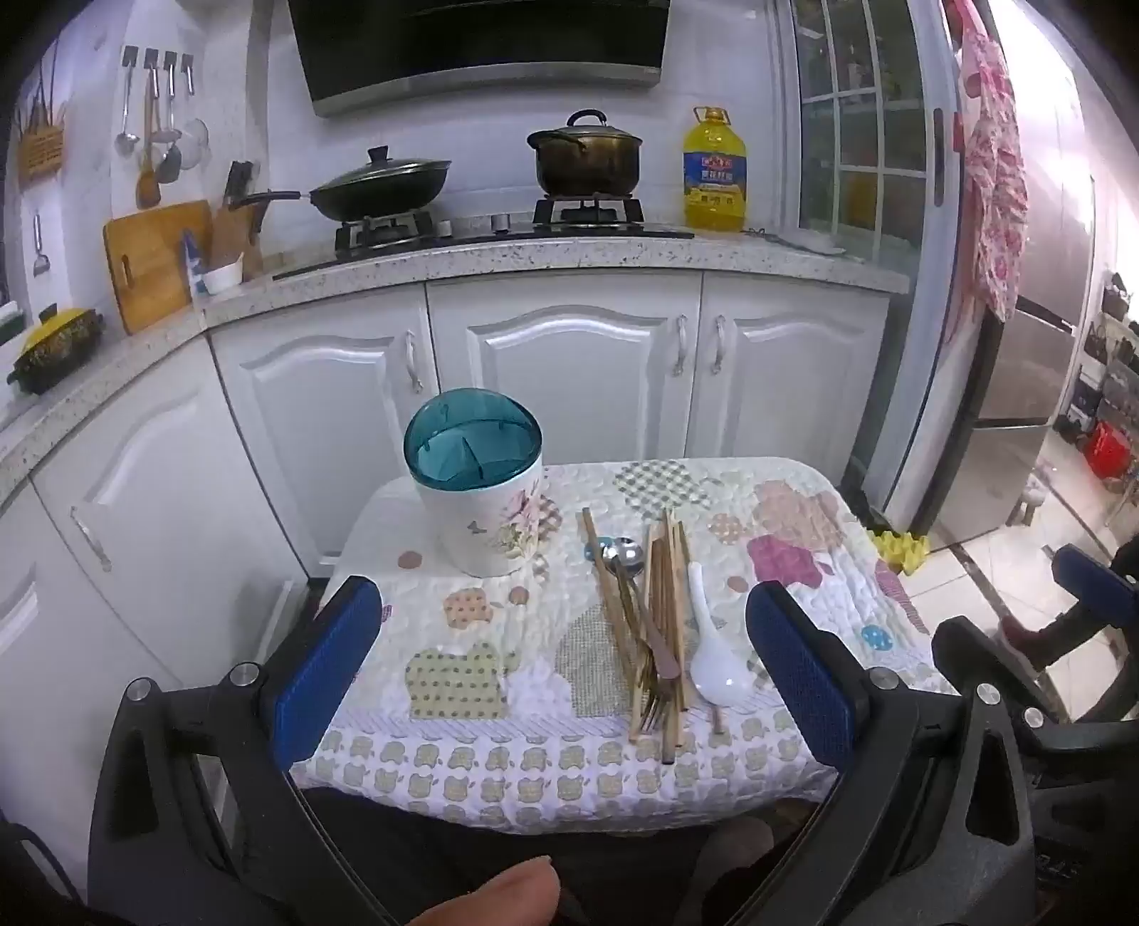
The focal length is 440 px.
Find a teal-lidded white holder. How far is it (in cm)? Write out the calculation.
Position in the image: (472, 445)
Endpoints: (473, 388), (473, 575)
Apparent size = 575 - 388 = 187 px
True size ≈ 18.0 cm
Depth = focal length × true size / apparent size = 440 × 18.0 / 187 = 42.4 cm
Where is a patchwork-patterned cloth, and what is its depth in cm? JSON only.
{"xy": [484, 709], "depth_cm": 29.1}
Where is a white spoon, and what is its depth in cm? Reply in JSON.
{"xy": [721, 677], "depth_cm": 29.3}
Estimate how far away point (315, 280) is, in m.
0.571
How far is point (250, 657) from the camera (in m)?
0.668
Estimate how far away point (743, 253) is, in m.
0.607
